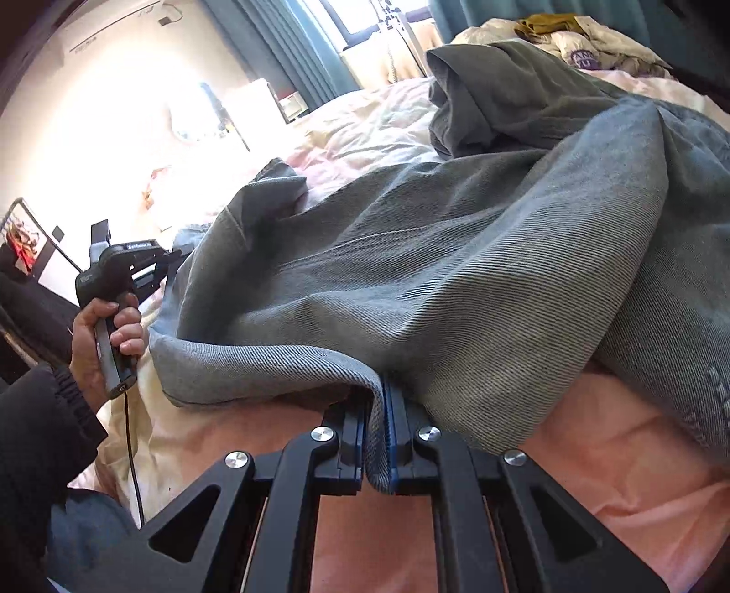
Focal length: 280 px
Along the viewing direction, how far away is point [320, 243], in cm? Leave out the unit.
22.2
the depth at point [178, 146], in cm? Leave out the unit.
115.9
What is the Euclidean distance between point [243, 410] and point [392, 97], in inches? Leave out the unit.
21.4
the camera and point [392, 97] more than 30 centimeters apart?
yes
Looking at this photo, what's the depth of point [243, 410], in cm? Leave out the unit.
15.9
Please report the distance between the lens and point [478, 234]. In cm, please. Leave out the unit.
15.4
